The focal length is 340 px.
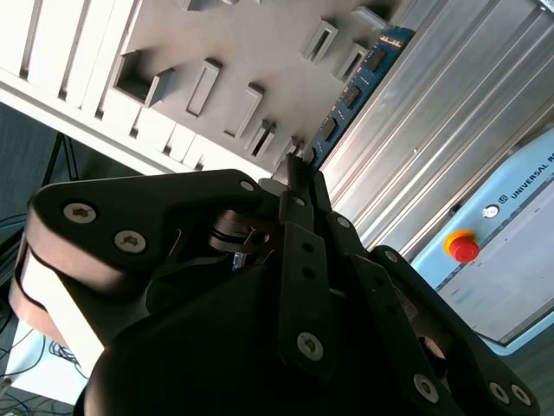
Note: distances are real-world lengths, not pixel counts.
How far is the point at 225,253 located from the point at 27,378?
83.25 inches

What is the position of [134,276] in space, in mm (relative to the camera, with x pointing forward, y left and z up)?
(71, 30, -15)

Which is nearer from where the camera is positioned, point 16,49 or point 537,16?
point 537,16

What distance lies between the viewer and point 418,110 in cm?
35.5

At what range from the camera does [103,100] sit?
0.362m

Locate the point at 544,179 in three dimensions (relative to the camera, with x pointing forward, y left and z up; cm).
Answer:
(35.7, -28.3, 2.7)

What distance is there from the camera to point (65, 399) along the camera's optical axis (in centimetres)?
174.1

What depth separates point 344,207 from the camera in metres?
0.415

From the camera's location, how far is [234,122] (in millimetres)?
354

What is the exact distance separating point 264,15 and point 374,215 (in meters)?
0.252

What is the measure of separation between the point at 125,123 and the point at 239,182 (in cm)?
30.7

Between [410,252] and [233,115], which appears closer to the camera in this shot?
[233,115]

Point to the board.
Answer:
(358, 81)

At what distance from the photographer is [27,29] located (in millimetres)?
327

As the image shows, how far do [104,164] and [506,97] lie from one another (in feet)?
4.150

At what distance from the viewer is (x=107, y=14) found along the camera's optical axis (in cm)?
31.7

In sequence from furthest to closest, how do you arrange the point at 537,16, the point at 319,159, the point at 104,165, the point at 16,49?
the point at 104,165 > the point at 16,49 > the point at 537,16 > the point at 319,159

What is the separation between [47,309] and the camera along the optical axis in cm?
8.4
